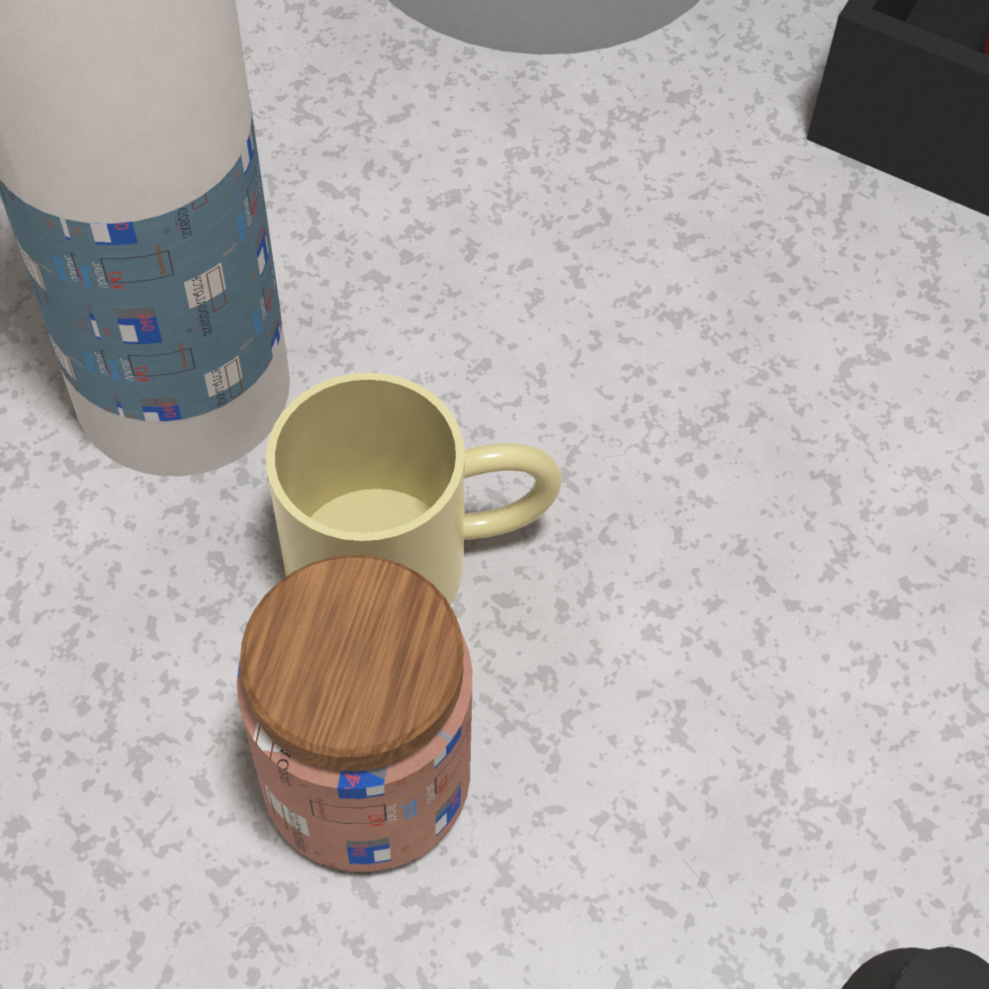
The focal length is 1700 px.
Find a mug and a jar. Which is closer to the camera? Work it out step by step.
Mug: pixel (389, 479), depth ≈ 66.1 cm
Jar: pixel (358, 711), depth ≈ 51.0 cm
Compare the depths: 51.0 < 66.1
Answer: jar
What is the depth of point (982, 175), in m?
0.73
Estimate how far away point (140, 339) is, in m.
0.59
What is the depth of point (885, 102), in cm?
73.1
